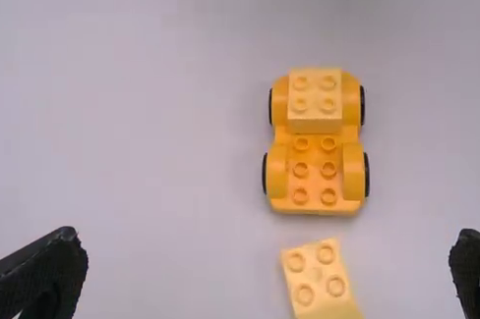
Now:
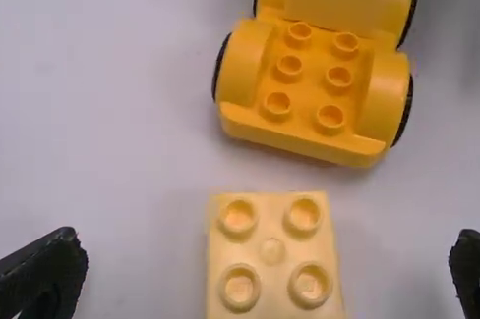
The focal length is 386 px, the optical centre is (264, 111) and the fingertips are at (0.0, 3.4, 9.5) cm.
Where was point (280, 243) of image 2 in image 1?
[317, 269]
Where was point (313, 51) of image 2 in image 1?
[311, 153]
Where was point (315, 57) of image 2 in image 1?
[313, 156]
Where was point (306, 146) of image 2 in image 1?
[319, 212]
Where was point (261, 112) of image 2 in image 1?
[292, 200]
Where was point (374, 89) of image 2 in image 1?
[346, 171]
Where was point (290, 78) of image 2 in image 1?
[302, 176]
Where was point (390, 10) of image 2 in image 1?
[349, 110]
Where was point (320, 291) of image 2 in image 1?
[341, 287]
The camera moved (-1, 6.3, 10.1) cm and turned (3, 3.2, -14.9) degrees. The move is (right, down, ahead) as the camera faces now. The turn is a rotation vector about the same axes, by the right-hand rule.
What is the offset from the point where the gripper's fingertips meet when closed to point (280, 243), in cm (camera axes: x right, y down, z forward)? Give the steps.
In image 1: (317, 269)
Lens distortion: small
With the camera's turn undone = (317, 269) rotated by (-3, -3.2, 14.9) degrees = (251, 298)
Parallax in y = 298 - 243 = 55 px
Pixels from centre = 298 - 111 = 187 px
Depth = (focal length * move down - pixels from centre * move ahead) / parallax = (386 * 6.3 - 187 * 10.1) / 55 = (2431.8 - 1888.7) / 55 = 543.1 / 55 = 9.9 cm
Right of the camera = (x - centre x) * depth / focal length = (280 - 264) * 9.9 / 386 = 0.4 cm
Down from the camera = (y - centre y) * depth / focal length = (243 - 111) * 9.9 / 386 = 3.4 cm
From the fingertips = (right, down, depth) - fingertips = (0.4, 3.4, 9.9) - (0.0, 3.4, 9.5) = (0.4, 0.0, 0.4) cm
If I closed now, would that point be between the fingertips? yes
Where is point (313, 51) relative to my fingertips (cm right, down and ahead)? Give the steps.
In image 1: (311, 153)
Lens distortion: small
With the camera's turn undone = (311, 153) rotated by (-3, -3.2, 14.9) degrees = (275, 181)
Parallax in y = 181 - 51 = 130 px
Pixels from centre = 181 - 111 = 70 px
Depth = (focal length * move down - pixels from centre * move ahead) / parallax = (386 * 6.3 - 70 * 10.1) / 130 = (2431.8 - 707) / 130 = 1724.8 / 130 = 13.3 cm
Right of the camera = (x - centre x) * depth / focal length = (313 - 264) * 13.3 / 386 = 1.7 cm
Down from the camera = (y - centre y) * depth / focal length = (51 - 111) * 13.3 / 386 = -2.1 cm
From the fingertips = (right, down, depth) - fingertips = (1.7, -2.1, 13.3) - (0.0, 3.4, 9.5) = (1.7, -5.5, 3.8) cm
If I closed now, would that point be between the fingertips? no
